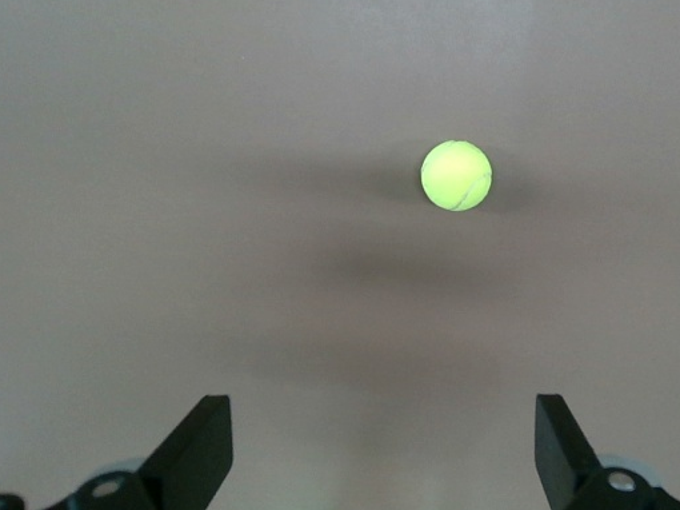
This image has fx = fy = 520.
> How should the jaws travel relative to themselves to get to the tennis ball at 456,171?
right: 4.5 centimetres, up: 6.8 centimetres, forward: 30.9 centimetres
